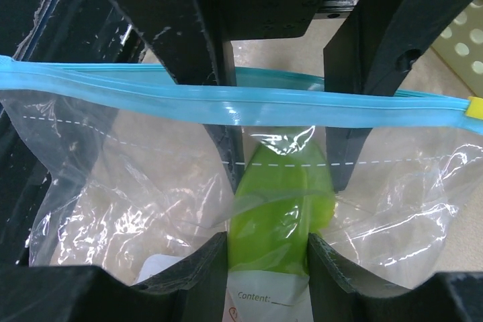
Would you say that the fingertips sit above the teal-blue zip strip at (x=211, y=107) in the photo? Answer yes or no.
no
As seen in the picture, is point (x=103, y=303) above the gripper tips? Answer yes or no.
no
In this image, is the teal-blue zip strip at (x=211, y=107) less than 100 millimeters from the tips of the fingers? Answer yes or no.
yes
